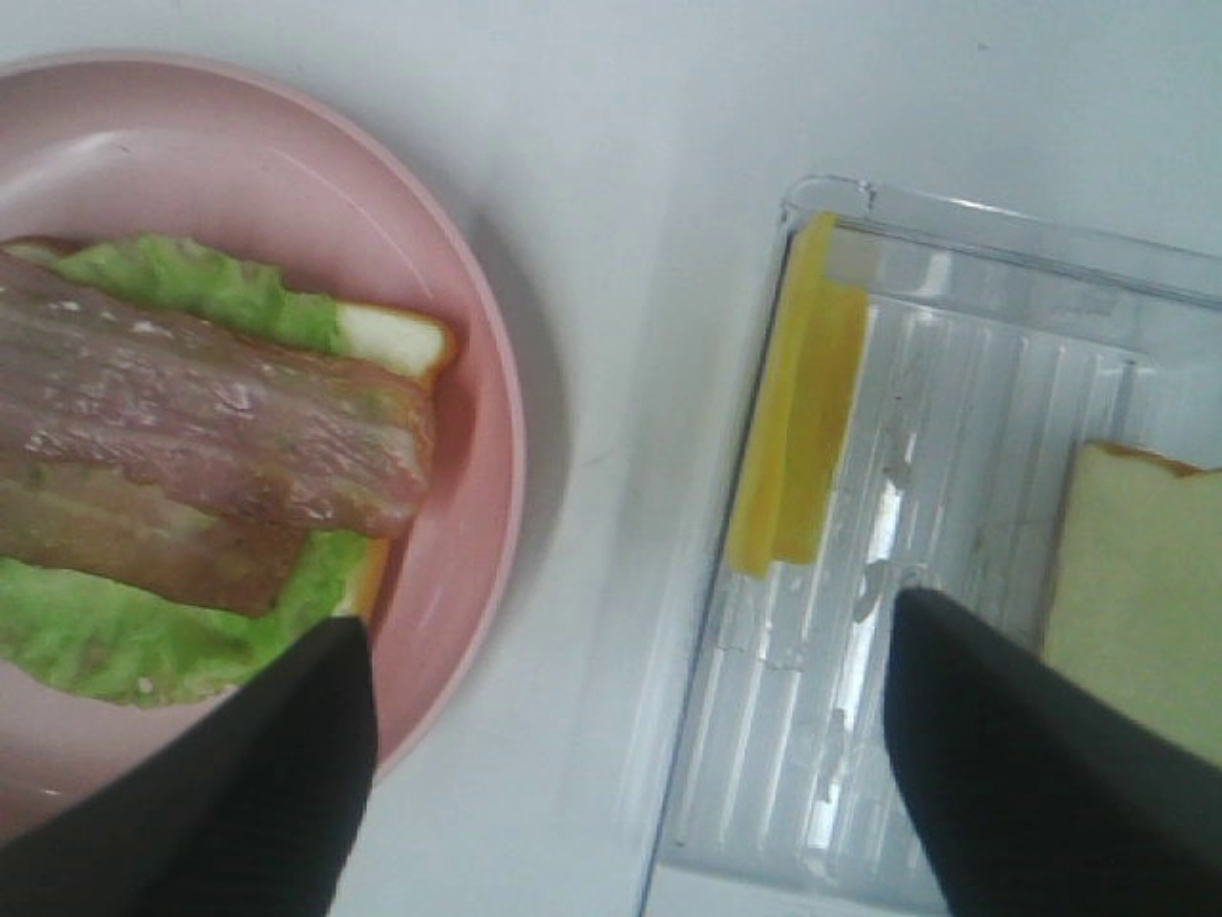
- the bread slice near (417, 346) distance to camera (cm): 24.9
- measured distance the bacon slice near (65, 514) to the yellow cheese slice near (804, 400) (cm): 19.4
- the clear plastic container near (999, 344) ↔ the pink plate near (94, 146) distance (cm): 26.0
